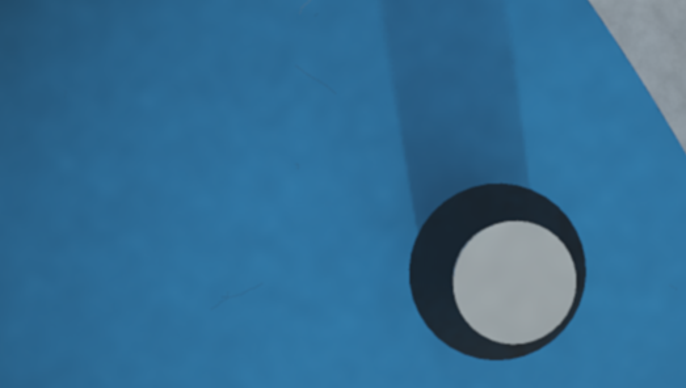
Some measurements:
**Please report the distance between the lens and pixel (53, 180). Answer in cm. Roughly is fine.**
Around 33 cm.

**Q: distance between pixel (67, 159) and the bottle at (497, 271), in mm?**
Just about 291 mm.

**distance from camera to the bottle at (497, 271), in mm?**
The bottle at (497, 271) sits about 134 mm away.

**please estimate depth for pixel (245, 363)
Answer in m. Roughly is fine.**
I'd say 0.30 m.

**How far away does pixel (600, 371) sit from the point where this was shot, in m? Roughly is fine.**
Maybe 0.27 m.

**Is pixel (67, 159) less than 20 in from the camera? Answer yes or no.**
yes

